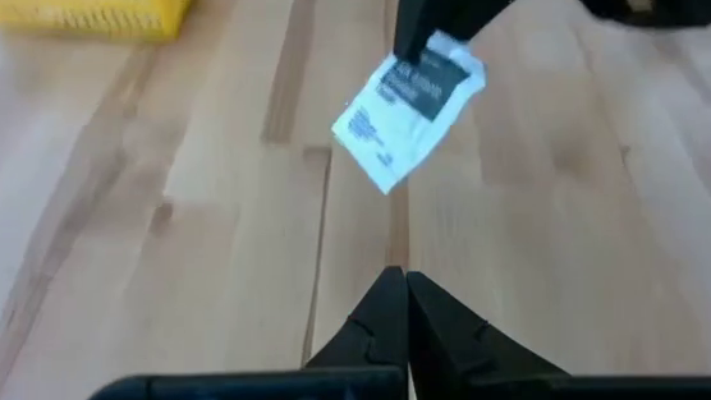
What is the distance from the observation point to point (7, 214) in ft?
0.699

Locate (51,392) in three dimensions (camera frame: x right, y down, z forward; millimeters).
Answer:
(-120, 77, 164)

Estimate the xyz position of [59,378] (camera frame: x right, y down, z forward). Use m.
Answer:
(-0.119, 0.072, 0.167)

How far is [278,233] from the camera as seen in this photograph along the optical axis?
0.210 meters

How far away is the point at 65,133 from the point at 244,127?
10.2 centimetres

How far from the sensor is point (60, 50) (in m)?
0.290

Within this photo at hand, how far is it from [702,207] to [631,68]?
0.410 ft

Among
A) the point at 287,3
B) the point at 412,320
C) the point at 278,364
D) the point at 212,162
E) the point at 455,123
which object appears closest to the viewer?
the point at 412,320

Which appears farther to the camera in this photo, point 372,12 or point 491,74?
point 372,12

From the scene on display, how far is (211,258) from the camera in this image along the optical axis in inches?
7.91

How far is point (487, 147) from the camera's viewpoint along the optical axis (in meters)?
0.248

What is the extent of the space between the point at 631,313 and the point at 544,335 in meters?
0.046

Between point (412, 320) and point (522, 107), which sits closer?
point (412, 320)

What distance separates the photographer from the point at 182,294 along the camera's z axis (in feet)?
0.622

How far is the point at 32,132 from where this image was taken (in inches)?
9.66

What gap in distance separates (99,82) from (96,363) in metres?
0.184

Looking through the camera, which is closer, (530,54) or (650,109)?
(650,109)

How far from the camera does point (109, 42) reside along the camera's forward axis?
0.296m

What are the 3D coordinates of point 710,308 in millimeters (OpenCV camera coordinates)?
(171, 52, 189)

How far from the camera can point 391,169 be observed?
0.129m

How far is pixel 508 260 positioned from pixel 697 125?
179 millimetres

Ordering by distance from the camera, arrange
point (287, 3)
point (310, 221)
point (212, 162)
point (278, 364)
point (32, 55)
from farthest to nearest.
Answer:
point (287, 3)
point (32, 55)
point (212, 162)
point (310, 221)
point (278, 364)

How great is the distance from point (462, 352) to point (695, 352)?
184 mm
